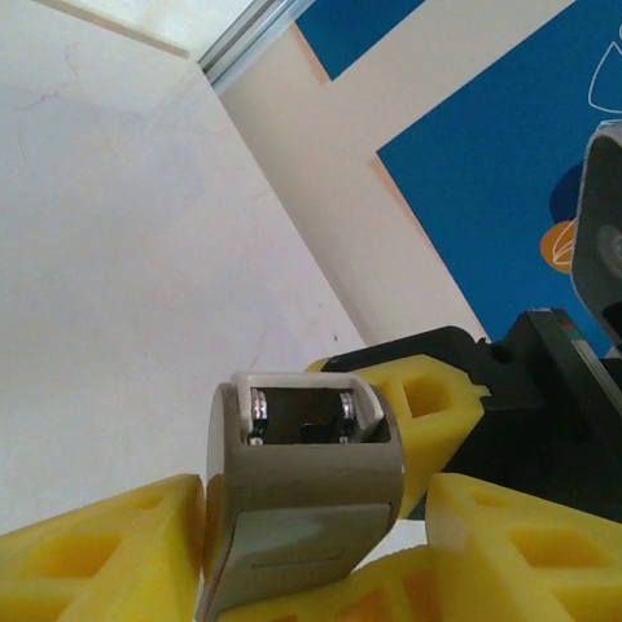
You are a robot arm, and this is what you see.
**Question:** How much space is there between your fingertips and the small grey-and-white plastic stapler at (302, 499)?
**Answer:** 2.2cm

